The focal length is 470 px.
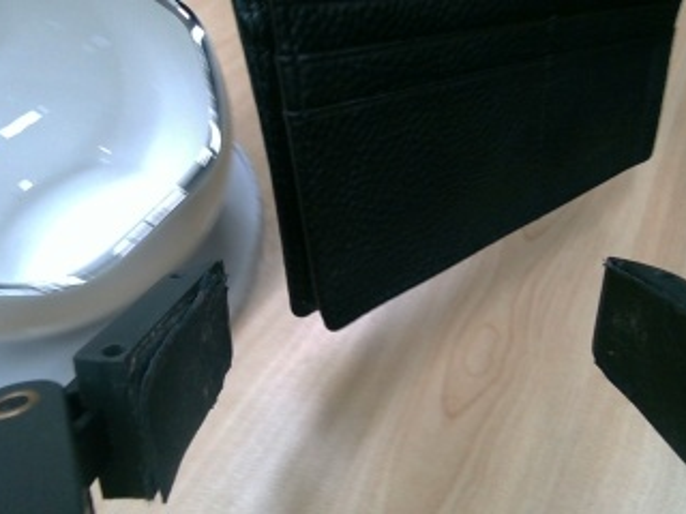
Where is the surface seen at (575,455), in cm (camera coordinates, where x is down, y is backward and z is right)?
(7.5, -17.0, 8.8)

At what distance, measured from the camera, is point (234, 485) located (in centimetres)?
16.2

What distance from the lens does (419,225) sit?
12.5 cm

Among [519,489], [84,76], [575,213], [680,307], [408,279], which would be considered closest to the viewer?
[680,307]

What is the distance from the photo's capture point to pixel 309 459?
168 millimetres

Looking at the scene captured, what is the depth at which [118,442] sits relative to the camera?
0.219 feet

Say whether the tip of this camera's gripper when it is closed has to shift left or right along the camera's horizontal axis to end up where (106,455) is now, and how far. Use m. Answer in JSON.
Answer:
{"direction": "left", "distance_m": 0.048}

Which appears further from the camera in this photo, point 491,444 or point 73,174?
point 73,174

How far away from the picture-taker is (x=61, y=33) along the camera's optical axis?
184mm

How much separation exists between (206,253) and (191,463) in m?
0.08

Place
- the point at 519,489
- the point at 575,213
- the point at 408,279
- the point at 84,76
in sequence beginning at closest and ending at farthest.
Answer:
1. the point at 408,279
2. the point at 519,489
3. the point at 84,76
4. the point at 575,213

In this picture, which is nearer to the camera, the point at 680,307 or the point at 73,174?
the point at 680,307

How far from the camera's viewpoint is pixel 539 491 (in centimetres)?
16.3

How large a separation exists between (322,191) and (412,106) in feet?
0.10

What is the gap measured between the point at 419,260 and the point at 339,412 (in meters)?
0.08

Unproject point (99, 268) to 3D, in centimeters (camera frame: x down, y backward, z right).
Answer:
(0.3, -12.9, -6.6)

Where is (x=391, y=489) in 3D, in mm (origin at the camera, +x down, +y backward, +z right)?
(82, -163, 17)

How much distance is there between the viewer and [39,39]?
18.3 centimetres

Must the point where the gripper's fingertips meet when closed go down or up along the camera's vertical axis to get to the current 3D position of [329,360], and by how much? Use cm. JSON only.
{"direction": "down", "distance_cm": 3.4}

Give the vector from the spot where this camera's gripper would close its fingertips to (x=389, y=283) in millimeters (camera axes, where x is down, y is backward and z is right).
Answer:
(0, -11, -2)

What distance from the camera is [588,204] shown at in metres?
0.24

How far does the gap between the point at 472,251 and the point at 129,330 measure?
102 millimetres

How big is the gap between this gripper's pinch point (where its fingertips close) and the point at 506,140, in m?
0.06

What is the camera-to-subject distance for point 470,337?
0.638 ft

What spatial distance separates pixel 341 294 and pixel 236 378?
8.7 centimetres

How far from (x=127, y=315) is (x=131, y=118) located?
0.546 feet

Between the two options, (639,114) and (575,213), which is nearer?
(639,114)
